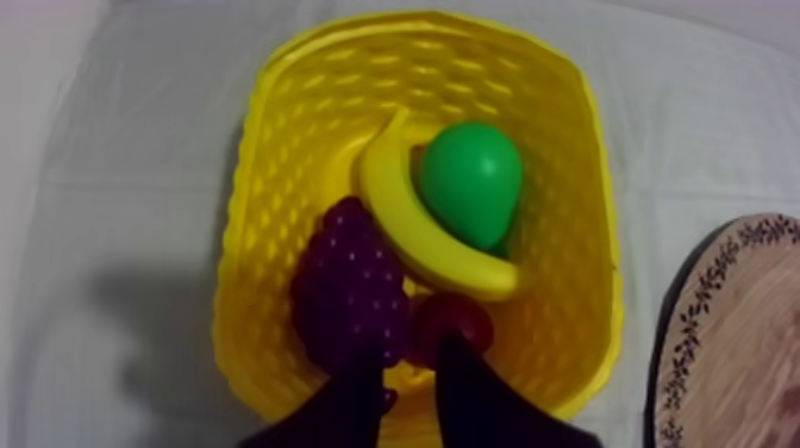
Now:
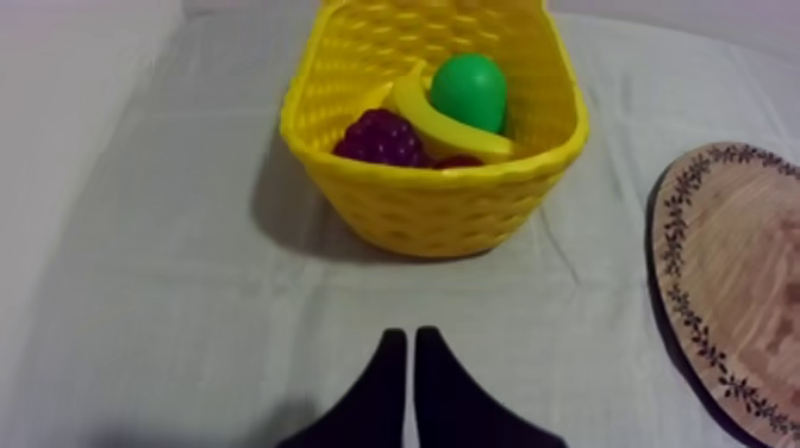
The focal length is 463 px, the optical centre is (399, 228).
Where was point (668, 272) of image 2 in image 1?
[667, 406]
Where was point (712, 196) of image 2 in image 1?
[732, 294]
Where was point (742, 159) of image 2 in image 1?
[772, 237]
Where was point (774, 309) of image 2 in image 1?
[765, 422]
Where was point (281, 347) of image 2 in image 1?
out of view
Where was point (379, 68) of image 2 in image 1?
[345, 121]
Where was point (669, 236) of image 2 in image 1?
[677, 360]
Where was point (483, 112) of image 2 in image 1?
[488, 221]
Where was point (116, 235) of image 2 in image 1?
[72, 356]
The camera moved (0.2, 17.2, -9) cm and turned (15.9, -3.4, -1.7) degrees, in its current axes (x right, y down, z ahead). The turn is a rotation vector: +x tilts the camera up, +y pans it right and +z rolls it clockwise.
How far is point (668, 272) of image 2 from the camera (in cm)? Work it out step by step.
Match in image 1: (667, 406)
Lens distortion: too large to triangulate
Estimated depth ~ 31.1 cm
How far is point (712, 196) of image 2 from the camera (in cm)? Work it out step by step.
Match in image 1: (732, 294)
Lens distortion: too large to triangulate
Estimated depth ~ 35.0 cm
